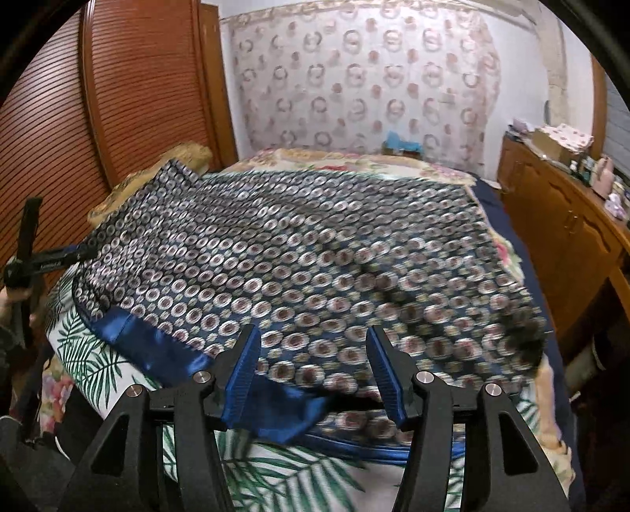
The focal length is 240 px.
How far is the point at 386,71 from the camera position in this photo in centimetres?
140.7

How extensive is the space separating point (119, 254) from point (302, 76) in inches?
81.49

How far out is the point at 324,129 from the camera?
1875mm

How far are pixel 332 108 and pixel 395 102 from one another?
53.6cm

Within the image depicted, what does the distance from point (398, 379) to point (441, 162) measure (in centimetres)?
219.4

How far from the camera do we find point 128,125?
0.626 m

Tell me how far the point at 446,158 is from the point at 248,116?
1.828 metres

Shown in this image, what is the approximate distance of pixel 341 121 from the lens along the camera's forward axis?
179.4 cm

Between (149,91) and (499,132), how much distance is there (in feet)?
7.939

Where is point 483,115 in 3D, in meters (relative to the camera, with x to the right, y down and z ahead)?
(1.376, -1.248, 1.356)

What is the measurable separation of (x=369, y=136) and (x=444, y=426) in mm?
2160

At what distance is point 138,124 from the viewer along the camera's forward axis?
66.8 centimetres

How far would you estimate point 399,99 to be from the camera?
5.065ft

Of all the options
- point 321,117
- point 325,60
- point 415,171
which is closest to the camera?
point 415,171

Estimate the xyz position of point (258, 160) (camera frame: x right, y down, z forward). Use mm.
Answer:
(-322, -606, 1266)

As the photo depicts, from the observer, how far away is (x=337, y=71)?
1500mm

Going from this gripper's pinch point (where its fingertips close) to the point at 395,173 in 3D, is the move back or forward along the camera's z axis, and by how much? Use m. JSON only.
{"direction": "forward", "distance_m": 1.009}

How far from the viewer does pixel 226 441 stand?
0.126m

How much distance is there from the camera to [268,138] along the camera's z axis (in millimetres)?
2046

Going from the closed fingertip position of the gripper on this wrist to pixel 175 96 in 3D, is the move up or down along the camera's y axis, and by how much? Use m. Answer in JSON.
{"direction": "up", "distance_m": 0.846}

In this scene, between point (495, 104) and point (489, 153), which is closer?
point (495, 104)

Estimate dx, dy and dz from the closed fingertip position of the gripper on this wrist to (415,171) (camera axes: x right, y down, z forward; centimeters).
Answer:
(53.7, -55.4, 103.9)

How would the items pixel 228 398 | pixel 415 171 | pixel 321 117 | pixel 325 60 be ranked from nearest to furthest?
pixel 228 398 < pixel 415 171 < pixel 325 60 < pixel 321 117

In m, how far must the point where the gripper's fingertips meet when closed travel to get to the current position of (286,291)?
0.103

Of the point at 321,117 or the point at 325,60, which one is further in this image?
the point at 321,117

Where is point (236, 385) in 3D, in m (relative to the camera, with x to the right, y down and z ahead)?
(-0.028, 0.042, 0.076)

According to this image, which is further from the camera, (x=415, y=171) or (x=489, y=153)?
(x=489, y=153)
